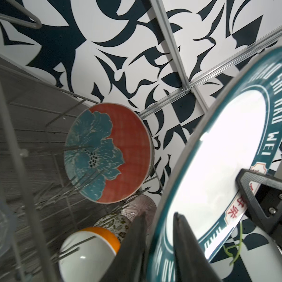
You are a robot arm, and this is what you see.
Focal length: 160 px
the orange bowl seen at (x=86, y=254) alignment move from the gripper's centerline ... 13.1 cm left, then 22.3 cm down
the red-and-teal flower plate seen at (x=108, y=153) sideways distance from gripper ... 11.7 cm left
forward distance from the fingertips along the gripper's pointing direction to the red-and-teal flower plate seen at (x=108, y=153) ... 25.6 cm
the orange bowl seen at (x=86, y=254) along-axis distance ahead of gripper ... 10.4 cm
